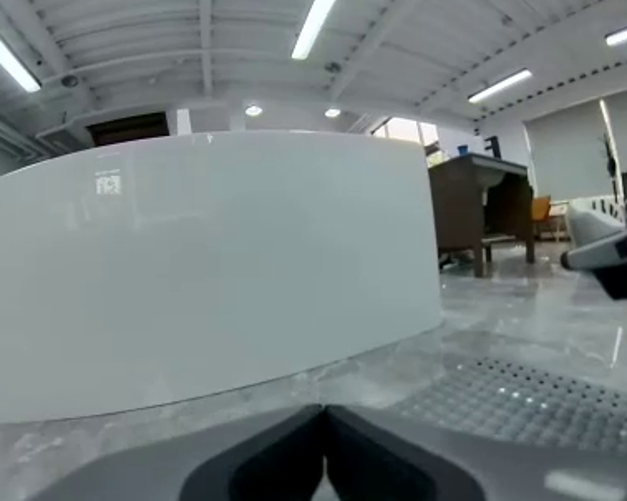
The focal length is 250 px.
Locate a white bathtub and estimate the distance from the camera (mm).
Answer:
(196,272), 473 mm

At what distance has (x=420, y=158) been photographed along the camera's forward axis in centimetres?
68.6

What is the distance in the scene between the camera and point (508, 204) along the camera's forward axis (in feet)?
5.623

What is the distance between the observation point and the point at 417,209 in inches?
26.30

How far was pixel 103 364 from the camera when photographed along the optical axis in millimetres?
396

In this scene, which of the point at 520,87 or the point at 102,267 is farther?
the point at 520,87

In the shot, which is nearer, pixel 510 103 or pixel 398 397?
pixel 398 397

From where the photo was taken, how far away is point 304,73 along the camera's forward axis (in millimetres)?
3352

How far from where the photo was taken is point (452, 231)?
4.873 ft

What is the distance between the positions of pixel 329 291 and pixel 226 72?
375.7 centimetres

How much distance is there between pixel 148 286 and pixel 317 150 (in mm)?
467

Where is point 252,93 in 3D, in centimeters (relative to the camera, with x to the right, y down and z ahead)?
(-88.4, -231.5, 338.9)

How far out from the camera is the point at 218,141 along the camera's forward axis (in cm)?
49.8

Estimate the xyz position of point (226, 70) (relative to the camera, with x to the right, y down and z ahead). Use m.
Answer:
(-1.173, -2.465, 2.992)

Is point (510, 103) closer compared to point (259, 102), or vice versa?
point (259, 102)

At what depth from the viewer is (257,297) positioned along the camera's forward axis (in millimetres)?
510

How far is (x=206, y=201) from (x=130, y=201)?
0.154 meters

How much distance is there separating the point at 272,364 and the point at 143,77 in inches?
155.43
